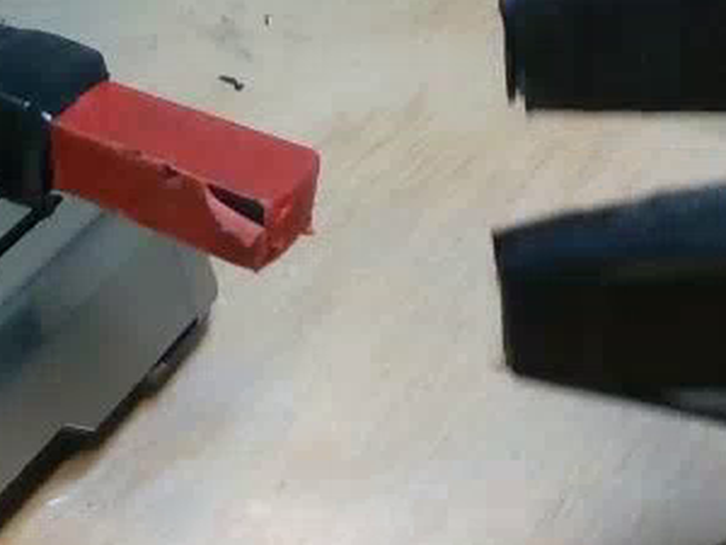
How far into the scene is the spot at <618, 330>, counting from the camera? The camera sees the spot at <618, 330> at a depth of 0.198 metres.
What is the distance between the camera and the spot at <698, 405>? The camera sees the spot at <698, 405> at a depth of 0.203 metres.
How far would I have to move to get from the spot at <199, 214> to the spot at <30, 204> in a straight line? Measured point to point, the spot at <199, 214> and the spot at <30, 204> are 0.039 metres apart.
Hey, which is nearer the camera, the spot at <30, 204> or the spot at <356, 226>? Looking at the spot at <30, 204> and the spot at <356, 226>, what sits nearer the lens is the spot at <30, 204>.
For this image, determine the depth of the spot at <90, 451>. The depth at the spot at <90, 451> is 0.408 metres.
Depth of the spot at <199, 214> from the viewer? The z-distance from the camera to the spot at <199, 214> is 0.253 metres.
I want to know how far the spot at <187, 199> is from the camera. The distance between the lens and the spot at <187, 199> is 0.254 metres.
